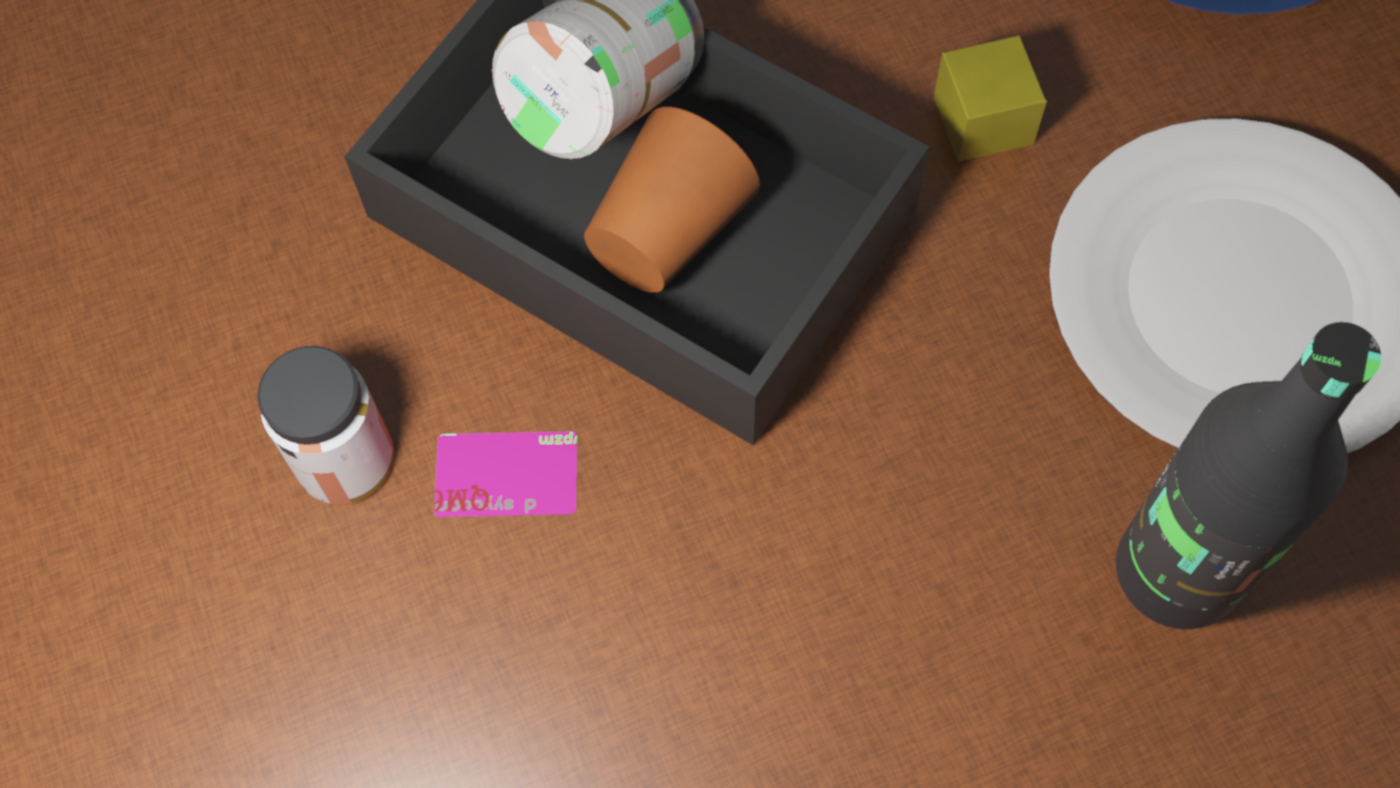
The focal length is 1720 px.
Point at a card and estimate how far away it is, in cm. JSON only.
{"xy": [506, 474], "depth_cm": 105.2}
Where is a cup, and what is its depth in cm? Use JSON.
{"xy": [669, 199], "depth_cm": 104.1}
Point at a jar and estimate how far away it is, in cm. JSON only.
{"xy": [325, 424], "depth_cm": 95.1}
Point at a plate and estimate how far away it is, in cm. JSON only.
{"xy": [1225, 270], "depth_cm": 109.9}
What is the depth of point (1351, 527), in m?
1.032
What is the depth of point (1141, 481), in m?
1.046
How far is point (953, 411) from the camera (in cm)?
106.6
